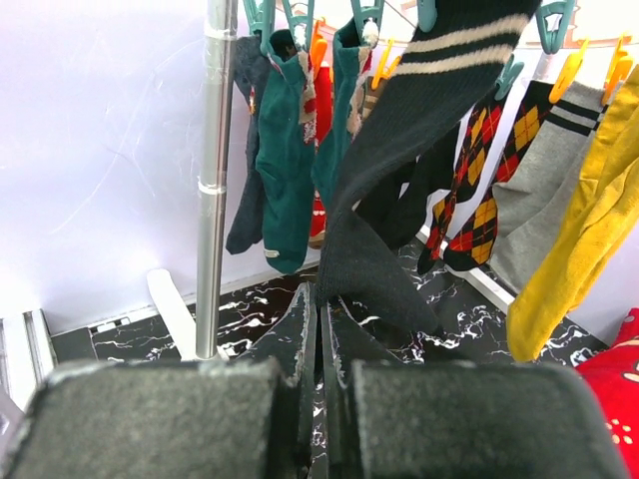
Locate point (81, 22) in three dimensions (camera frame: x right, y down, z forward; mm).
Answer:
(-237, -217, 379)

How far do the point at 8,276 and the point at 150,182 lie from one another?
0.660ft

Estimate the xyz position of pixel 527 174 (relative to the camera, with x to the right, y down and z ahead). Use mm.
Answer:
(277, -95, 526)

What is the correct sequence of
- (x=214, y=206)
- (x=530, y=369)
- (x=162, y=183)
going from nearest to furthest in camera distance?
(x=530, y=369) < (x=214, y=206) < (x=162, y=183)

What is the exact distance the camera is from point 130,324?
0.52 meters

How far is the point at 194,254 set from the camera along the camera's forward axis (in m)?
0.59

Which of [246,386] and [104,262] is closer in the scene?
[246,386]

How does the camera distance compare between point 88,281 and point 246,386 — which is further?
point 88,281

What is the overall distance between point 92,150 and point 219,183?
22.2cm

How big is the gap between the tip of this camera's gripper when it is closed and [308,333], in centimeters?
4.8

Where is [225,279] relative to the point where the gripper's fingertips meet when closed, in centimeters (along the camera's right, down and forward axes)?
(-15.2, 3.7, 46.4)

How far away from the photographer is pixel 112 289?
1.796 ft

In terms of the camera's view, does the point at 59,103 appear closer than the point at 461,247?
Yes

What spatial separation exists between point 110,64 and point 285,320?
42.8 cm

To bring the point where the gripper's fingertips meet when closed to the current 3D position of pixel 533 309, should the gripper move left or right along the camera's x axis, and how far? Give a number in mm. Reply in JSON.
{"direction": "right", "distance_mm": 246}

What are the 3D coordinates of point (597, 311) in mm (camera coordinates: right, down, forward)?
(471, 117, 664)

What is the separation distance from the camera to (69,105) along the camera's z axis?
409mm

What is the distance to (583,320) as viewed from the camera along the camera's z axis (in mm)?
684

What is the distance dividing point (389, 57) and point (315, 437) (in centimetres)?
45.4

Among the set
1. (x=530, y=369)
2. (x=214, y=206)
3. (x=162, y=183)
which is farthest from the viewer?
(x=162, y=183)

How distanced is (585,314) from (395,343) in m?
0.37

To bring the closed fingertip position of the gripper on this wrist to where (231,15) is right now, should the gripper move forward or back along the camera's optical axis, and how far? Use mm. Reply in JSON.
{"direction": "forward", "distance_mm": 111}

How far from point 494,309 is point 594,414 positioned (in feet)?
2.36

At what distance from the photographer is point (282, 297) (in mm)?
611

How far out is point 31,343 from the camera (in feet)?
1.54

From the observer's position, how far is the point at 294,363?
0.259 feet

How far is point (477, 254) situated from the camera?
2.051 ft
